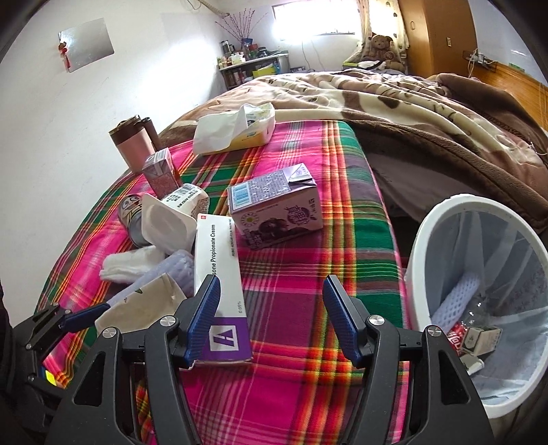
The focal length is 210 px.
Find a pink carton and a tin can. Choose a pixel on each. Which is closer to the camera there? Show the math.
Pink carton: at (274, 207), depth ≈ 16.0 cm
Tin can: at (130, 207), depth ≈ 21.4 cm
Compare the depths: 16.0 < 21.4
Closer to the camera: pink carton
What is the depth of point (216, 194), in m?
0.270
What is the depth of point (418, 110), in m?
0.418
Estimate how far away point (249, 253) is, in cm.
19.1
